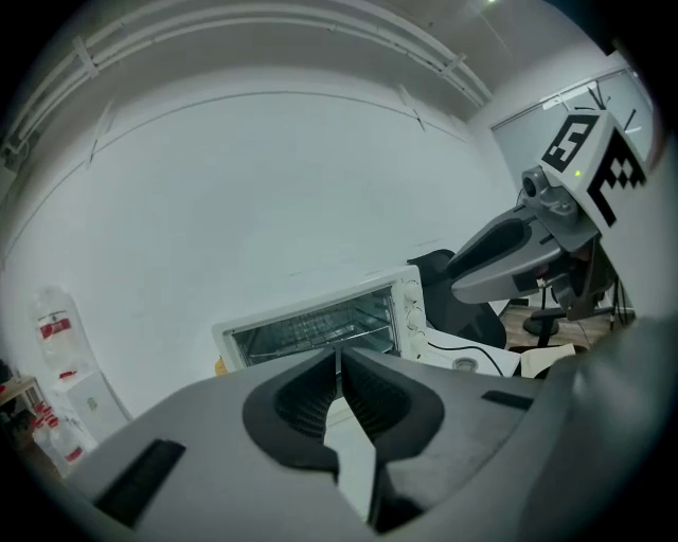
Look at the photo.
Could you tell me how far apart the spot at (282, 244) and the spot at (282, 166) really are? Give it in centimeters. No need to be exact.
37 centimeters.
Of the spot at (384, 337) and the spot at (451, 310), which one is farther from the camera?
The spot at (451, 310).
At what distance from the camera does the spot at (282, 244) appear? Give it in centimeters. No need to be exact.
63 centimeters.
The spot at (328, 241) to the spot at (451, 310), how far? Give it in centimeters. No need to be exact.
67 centimeters.
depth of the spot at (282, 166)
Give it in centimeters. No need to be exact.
63 centimeters.
